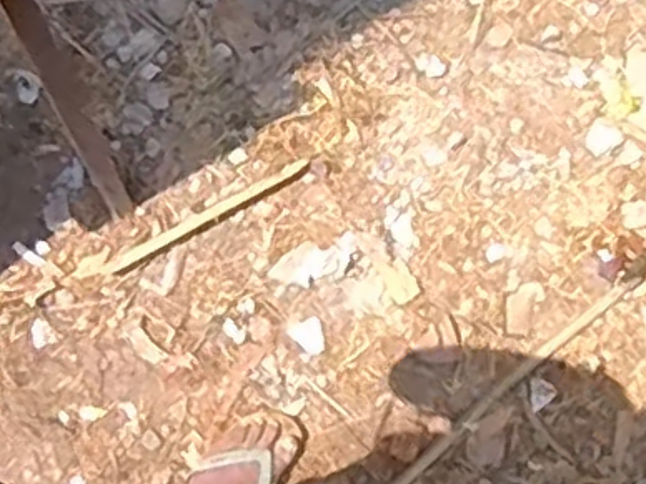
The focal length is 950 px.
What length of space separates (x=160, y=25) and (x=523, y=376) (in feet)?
2.697

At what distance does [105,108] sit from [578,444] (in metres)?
0.926

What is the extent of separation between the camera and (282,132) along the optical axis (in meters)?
1.559

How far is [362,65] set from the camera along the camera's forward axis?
5.183 feet

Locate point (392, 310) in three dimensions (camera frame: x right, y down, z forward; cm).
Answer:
(11.0, 10.9, 151.8)

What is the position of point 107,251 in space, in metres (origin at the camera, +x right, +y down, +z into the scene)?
(-0.344, 0.016, 1.535)

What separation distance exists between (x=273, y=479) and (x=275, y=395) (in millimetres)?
128

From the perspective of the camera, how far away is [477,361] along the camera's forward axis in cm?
150.1

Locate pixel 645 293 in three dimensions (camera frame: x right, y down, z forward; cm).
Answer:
(51.8, 8.3, 152.3)

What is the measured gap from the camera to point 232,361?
4.936ft

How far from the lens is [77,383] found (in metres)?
1.505

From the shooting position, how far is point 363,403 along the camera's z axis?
4.882 ft

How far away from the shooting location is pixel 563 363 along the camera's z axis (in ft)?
4.899

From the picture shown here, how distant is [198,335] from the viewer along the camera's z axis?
4.962 feet

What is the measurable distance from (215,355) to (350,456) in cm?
26.3

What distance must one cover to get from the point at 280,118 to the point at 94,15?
14.00 inches

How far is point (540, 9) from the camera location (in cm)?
160.6

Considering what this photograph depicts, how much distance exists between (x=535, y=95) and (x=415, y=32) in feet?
0.745
